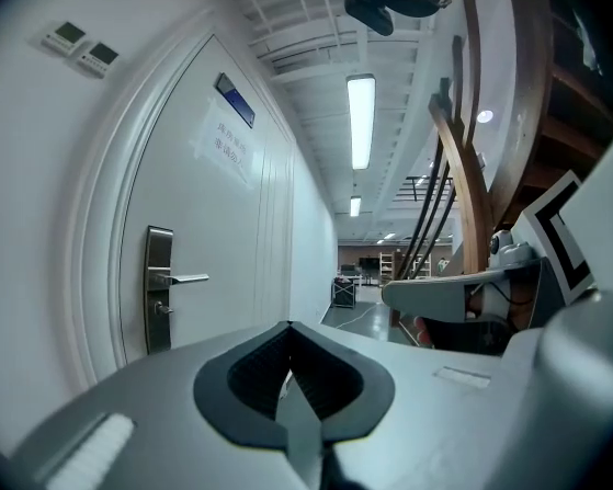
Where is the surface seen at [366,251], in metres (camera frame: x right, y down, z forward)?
(1.537, 0.170, 4.150)

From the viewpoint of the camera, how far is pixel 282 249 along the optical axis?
3.452ft

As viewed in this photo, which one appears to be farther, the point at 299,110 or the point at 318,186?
the point at 318,186

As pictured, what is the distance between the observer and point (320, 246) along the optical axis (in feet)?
7.727

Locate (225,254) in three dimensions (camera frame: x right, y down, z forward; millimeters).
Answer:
(-297, 38, 564)

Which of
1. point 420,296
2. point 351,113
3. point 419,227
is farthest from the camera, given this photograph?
point 419,227

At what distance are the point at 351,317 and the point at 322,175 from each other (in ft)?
8.420

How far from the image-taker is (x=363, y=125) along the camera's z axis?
117.6cm

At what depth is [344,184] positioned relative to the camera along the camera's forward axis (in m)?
2.936

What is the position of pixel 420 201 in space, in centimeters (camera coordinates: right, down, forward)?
(251.4, -93.9, 325.3)

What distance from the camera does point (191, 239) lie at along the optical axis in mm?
420

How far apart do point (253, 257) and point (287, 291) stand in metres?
0.458

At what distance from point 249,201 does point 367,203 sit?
335.2 cm

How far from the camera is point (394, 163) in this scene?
2.016 metres

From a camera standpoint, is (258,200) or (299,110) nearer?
(258,200)

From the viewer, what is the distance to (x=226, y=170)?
551 mm

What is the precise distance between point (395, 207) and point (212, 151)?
3.846 meters

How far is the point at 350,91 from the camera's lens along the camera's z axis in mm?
866

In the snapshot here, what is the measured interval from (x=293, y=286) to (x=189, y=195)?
40.63 inches

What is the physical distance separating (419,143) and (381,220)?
2.325 meters

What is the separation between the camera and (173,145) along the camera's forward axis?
1.081ft

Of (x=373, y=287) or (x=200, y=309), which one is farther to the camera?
(x=373, y=287)

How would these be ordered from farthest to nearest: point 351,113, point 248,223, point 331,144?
point 331,144 → point 351,113 → point 248,223
